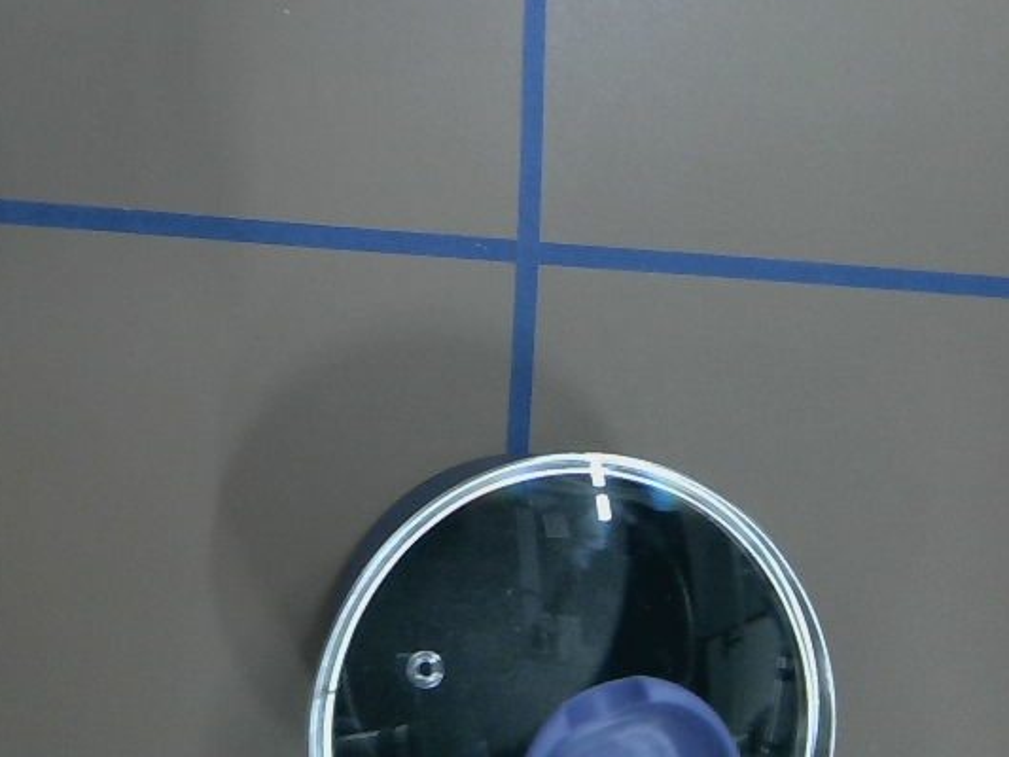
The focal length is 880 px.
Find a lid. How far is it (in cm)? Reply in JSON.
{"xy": [559, 576], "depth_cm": 35.8}
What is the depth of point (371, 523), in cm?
36.9
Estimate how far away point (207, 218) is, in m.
0.37
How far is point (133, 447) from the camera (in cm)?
36.1
